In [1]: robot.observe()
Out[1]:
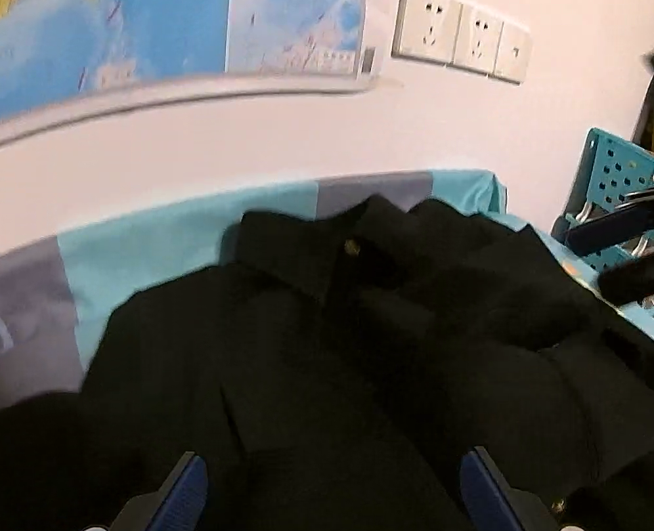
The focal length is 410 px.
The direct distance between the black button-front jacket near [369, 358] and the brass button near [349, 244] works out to 0.11 m.
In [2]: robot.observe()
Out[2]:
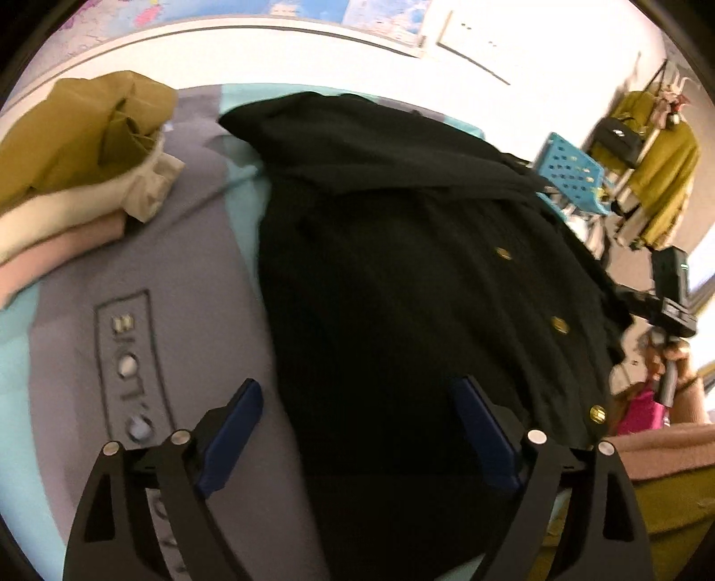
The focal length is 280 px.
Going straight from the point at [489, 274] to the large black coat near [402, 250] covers 0.07 m.
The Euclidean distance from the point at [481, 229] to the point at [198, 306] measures 0.23 m.
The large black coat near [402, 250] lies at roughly 0.17 m from the camera.
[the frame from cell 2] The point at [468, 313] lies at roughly 0.16 m from the camera.
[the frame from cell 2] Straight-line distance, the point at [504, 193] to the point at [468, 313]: 0.19 m.
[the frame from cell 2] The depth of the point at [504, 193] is 0.26 m.
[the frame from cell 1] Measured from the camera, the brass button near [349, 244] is 0.34 m away.
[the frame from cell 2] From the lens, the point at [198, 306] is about 0.14 m away.
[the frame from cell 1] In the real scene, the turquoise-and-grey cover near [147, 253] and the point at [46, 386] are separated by 0.15 m, point to point.
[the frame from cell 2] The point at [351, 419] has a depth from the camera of 0.12 m.
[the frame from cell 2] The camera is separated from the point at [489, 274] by 0.19 m.
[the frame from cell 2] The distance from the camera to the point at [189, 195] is 0.17 m.
